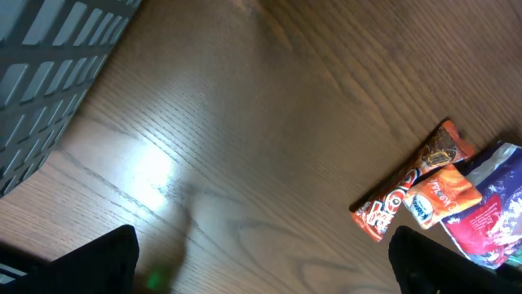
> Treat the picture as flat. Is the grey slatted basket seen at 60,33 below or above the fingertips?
above
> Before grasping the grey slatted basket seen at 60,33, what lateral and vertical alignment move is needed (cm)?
10.4 left and 6.5 up
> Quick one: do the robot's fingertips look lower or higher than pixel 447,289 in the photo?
higher
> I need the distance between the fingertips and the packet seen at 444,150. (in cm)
32.2
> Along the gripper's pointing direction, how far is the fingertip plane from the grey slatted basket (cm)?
7.7
